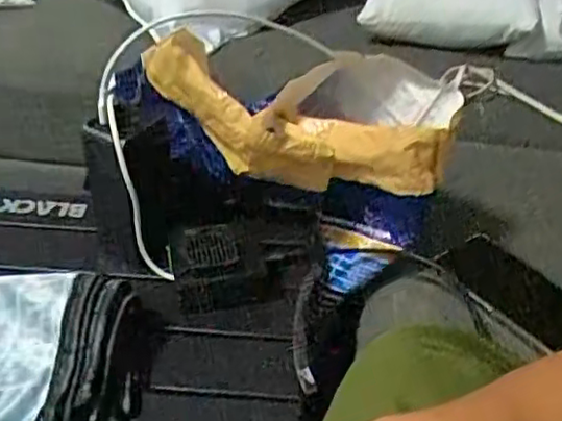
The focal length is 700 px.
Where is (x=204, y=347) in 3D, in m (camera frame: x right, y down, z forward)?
(-0.059, 0.107, 0.551)

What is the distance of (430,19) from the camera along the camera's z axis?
3.292ft

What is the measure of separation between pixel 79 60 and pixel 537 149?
0.811 meters

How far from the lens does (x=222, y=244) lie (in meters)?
0.602

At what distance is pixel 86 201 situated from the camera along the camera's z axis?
0.685 metres

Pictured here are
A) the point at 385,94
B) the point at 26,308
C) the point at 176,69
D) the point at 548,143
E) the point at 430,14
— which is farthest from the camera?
the point at 430,14

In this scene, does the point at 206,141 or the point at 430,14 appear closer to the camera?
the point at 206,141

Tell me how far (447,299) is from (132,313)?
288 millimetres

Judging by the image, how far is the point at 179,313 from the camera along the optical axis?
56.4 cm

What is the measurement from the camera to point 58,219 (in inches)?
26.77

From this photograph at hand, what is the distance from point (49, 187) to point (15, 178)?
0.171 feet

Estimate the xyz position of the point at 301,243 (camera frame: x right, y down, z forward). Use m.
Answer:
(0.019, 0.030, 0.635)

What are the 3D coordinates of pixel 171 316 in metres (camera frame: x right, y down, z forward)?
(-0.087, 0.084, 0.560)

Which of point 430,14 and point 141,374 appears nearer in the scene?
point 141,374

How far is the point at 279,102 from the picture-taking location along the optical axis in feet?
2.126

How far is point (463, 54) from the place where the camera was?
103.4 centimetres

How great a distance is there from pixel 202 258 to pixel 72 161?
0.560 meters

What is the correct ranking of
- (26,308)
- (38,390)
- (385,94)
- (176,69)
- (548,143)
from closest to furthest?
(38,390), (26,308), (176,69), (385,94), (548,143)

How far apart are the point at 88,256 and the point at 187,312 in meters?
0.155

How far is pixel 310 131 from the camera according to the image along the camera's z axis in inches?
25.19

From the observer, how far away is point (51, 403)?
1.503 feet

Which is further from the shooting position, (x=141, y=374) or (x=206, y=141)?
(x=206, y=141)

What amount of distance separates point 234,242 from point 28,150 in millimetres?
576
